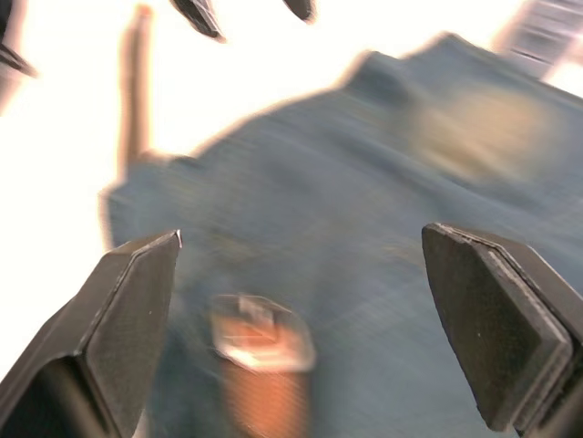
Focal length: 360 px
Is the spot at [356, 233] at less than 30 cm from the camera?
yes
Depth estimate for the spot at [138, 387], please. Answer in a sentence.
From where the picture was taken, the spot at [138, 387] is about 7.3 cm away.
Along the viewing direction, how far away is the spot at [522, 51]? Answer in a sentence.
The depth of the spot at [522, 51] is 41.8 cm.
